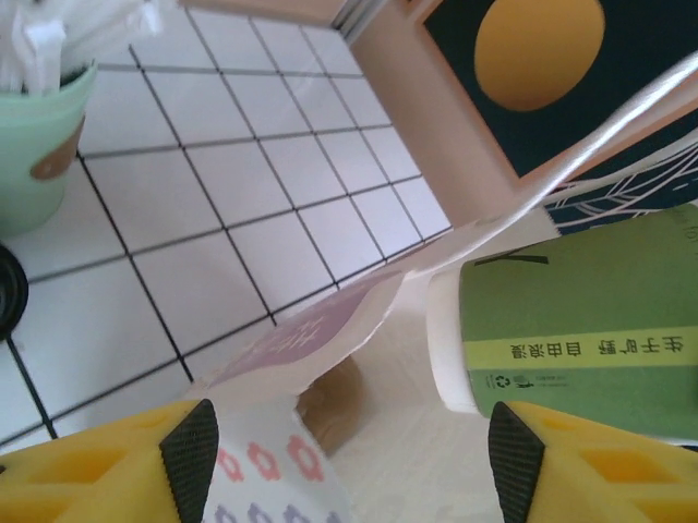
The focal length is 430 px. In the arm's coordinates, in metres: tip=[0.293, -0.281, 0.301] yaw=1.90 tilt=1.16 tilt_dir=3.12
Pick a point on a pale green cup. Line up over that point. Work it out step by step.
Pale green cup: pixel (39, 125)
Spot straight below the gripper: (86, 501)
Gap right in the picture ≈ -0.101 m
Gap up in the picture ≈ 0.172 m
Picture right, in the arm's axes = (cos(yaw), sin(yaw)) = (cos(1.90), sin(1.90)) = (-0.323, 0.946)
Picture up, in the arm's axes = (-sin(yaw), cos(yaw)) = (-0.946, -0.323)
Move = gap right × picture right + gap up × picture up = -0.101 × (-0.323, 0.946) + 0.172 × (-0.946, -0.323) = (-0.130, -0.151) m
Target = tip + move = (0.293, -0.281) + (-0.130, -0.151) = (0.163, -0.432) m
Distance to move = √((-0.130)² + (-0.151)²) = 0.199 m
Lined up before moving (within 0.02 m)? 0.199 ≥ 0.02, so no
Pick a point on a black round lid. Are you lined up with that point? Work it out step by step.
Black round lid: pixel (17, 280)
Spot straight below the gripper: (86, 501)
Gap right in the picture ≈ -0.087 m
Gap up in the picture ≈ 0.126 m
Picture right, in the arm's axes = (cos(yaw), sin(yaw)) = (cos(1.90), sin(1.90)) = (-0.323, 0.946)
Picture up, in the arm's axes = (-sin(yaw), cos(yaw)) = (-0.946, -0.323)
Move = gap right × picture right + gap up × picture up = -0.087 × (-0.323, 0.946) + 0.126 × (-0.946, -0.323) = (-0.091, -0.123) m
Target = tip + move = (0.293, -0.281) + (-0.091, -0.123) = (0.202, -0.404) m
Distance to move = √((-0.091)² + (-0.123)²) = 0.153 m
Lined up (within 0.02 m)? 0.153 ≥ 0.02, so no
